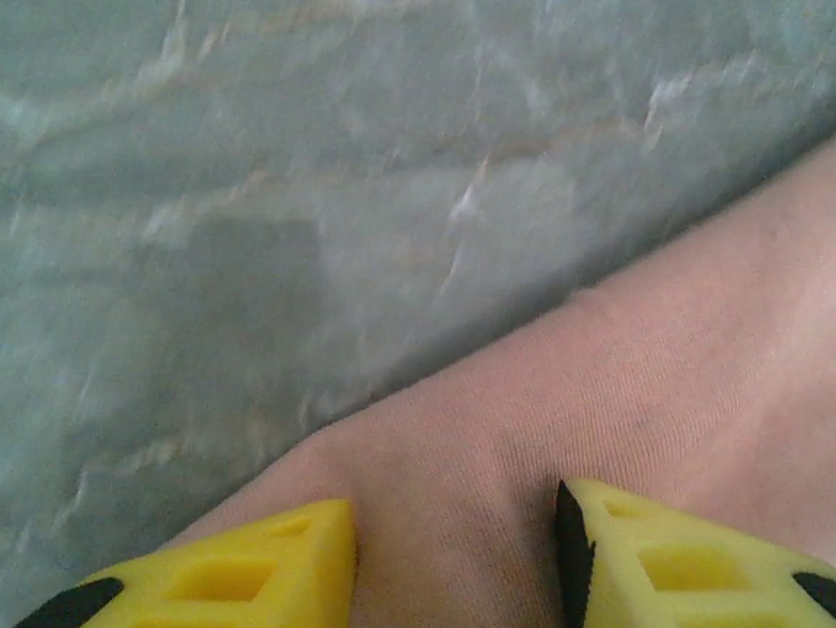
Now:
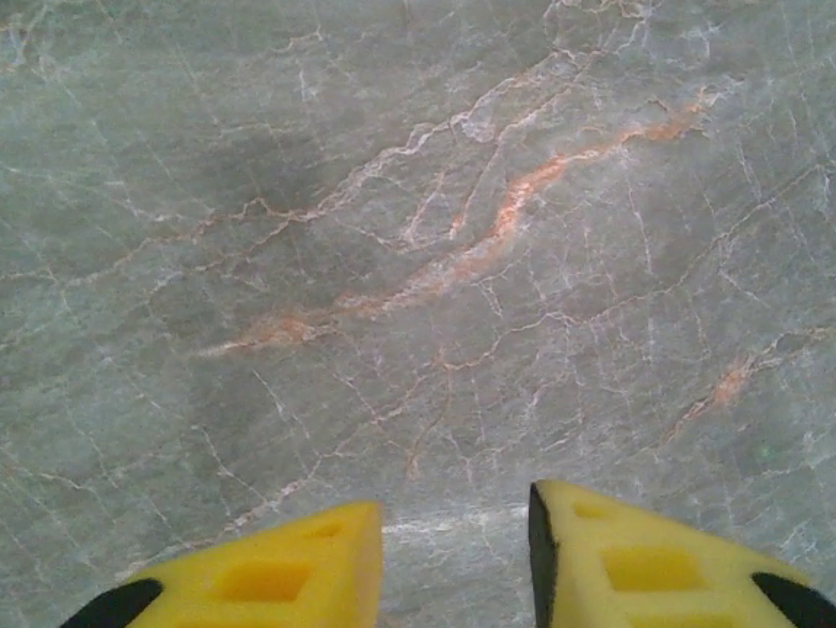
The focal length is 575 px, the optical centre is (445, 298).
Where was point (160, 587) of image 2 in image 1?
on the gripper
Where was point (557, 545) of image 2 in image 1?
on the gripper
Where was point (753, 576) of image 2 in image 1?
on the gripper
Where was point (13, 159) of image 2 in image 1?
out of view
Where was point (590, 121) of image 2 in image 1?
out of view
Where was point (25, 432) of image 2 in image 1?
out of view
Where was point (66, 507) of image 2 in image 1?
out of view
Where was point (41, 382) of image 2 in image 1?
out of view
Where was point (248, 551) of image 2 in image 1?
on the gripper
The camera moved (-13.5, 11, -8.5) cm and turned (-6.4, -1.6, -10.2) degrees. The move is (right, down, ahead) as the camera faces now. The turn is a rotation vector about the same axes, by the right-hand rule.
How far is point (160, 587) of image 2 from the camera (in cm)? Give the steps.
Same point in image 1: it moves with the camera, so can't triangulate
Depth by eye ≈ 6.4 cm
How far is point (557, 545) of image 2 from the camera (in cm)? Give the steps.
Same point in image 1: it moves with the camera, so can't triangulate
Depth by eye ≈ 7.1 cm
